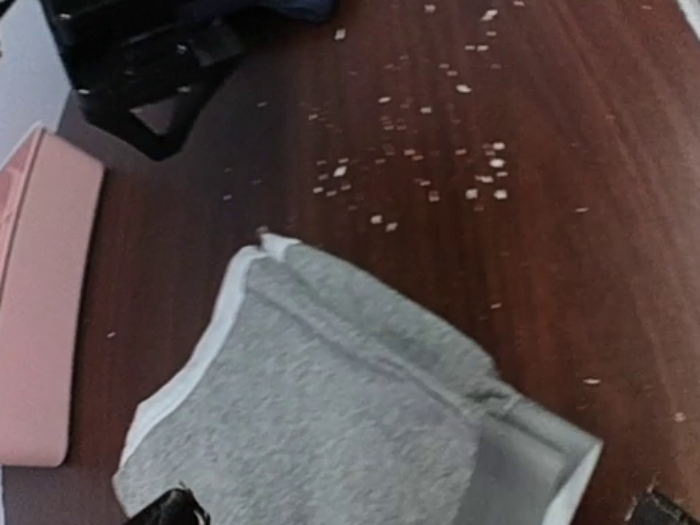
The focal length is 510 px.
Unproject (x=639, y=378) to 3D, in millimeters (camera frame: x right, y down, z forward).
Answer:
(97, 39, 150)

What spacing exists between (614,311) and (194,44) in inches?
7.26

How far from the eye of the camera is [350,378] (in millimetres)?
209

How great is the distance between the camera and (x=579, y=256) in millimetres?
175

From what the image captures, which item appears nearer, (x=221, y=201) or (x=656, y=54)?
(x=656, y=54)

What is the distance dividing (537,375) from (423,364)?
0.044 meters

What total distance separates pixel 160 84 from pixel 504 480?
0.186 meters

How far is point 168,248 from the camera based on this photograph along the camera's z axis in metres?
0.345

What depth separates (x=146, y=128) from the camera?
20.4 centimetres

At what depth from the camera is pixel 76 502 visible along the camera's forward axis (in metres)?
0.345

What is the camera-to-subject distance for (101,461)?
0.333m

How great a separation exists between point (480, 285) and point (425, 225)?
0.129 feet

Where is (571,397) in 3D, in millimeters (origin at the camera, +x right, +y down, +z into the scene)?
(76, 48, 162)

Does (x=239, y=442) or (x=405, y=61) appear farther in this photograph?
(x=405, y=61)

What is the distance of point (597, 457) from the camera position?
14.9cm

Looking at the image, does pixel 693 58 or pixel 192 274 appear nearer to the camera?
pixel 693 58

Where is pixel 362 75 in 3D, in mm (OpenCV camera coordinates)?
(6, -105, 276)

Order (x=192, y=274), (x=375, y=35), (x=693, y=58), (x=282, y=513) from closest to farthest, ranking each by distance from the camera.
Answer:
(x=693, y=58), (x=282, y=513), (x=375, y=35), (x=192, y=274)

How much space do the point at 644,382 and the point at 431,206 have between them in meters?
0.117

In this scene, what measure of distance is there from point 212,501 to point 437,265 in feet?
0.525

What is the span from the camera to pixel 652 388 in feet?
0.479

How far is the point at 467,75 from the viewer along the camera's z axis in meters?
0.231

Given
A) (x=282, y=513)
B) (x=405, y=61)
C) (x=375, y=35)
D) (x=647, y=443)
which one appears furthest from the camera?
(x=375, y=35)
